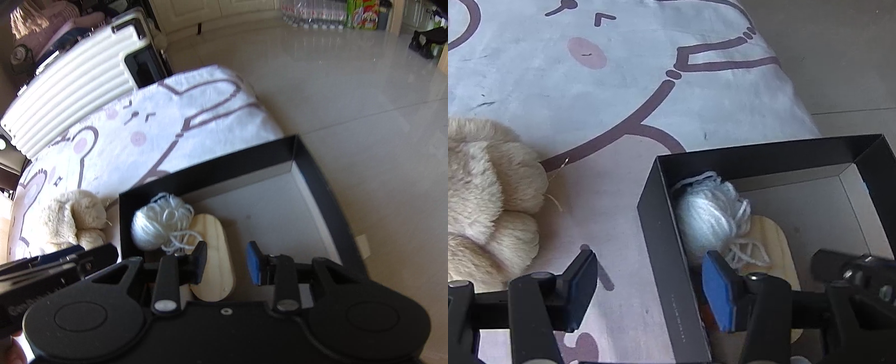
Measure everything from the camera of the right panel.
Measured from the camera, the black open box at [669, 257] is 20.8 cm away.
For the tiled floor at [828, 30] versus the oval wooden board at [771, 248], the deeper object is the tiled floor.
distance from the tiled floor at [828, 30] to the black open box at [669, 257] is roughly 78.7 cm
The estimated depth of the white yarn ball at [705, 217] from the camera is 20.7 cm.
Along the camera's viewing axis, point [676, 94] is 32.9 cm out.
The distance of point [449, 19] from point [684, 162] is about 29.3 cm.
